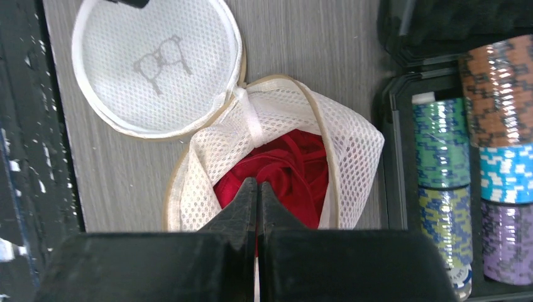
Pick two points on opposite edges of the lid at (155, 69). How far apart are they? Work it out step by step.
Real span ≈ 15.9 cm
Endpoints: (74, 69), (239, 69)
Span in the image = 239 − 74 = 165 px
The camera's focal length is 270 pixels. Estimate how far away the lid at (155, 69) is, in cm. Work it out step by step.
Depth = focal length × real span / span in the image = 270 × 15.9 / 165 = 26.0 cm
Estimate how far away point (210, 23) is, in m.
0.250
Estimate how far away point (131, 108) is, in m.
0.268
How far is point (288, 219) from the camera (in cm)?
9.2
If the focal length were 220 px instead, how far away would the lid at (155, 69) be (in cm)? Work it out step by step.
Depth = focal length × real span / span in the image = 220 × 15.9 / 165 = 21.2 cm
